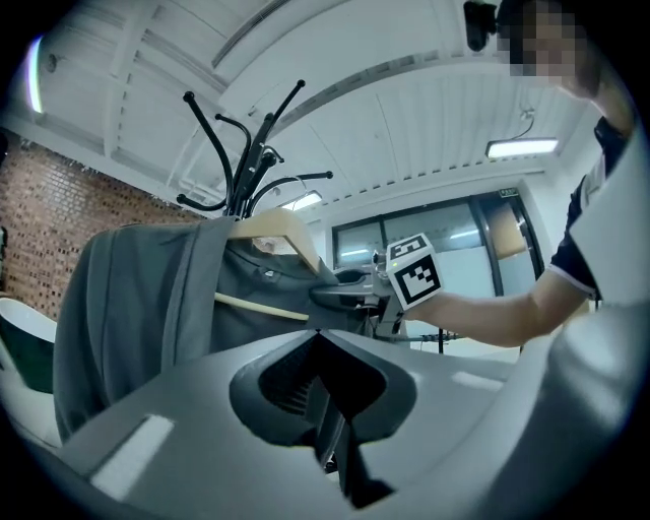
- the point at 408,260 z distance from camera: 7 in
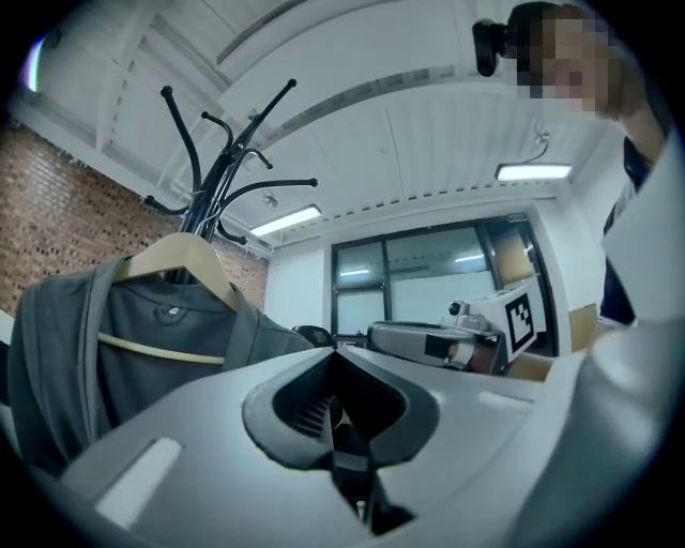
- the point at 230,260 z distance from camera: 99 in
